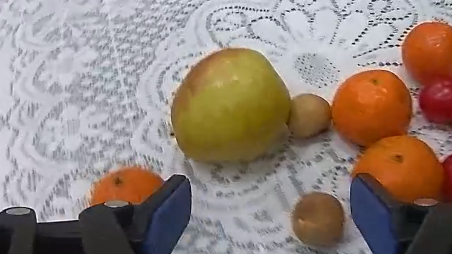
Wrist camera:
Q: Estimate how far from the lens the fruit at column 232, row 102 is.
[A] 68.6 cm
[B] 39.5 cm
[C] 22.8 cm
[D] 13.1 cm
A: [C] 22.8 cm
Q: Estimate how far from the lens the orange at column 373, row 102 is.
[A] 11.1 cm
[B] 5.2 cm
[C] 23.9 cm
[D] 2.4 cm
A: [C] 23.9 cm
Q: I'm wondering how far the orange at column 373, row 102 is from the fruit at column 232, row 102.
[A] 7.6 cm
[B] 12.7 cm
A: [A] 7.6 cm
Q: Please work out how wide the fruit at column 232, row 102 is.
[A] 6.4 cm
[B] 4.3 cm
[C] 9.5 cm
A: [A] 6.4 cm
